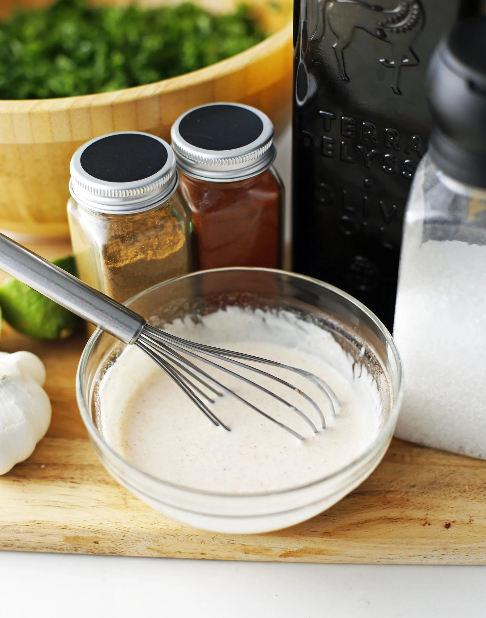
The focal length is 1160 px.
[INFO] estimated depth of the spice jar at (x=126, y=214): 18.7 inches
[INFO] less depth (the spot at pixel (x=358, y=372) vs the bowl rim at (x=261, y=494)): the bowl rim at (x=261, y=494)
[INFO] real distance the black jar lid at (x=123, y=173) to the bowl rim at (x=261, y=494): 5.8 inches
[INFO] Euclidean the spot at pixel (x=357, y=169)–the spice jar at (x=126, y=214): 3.9 inches
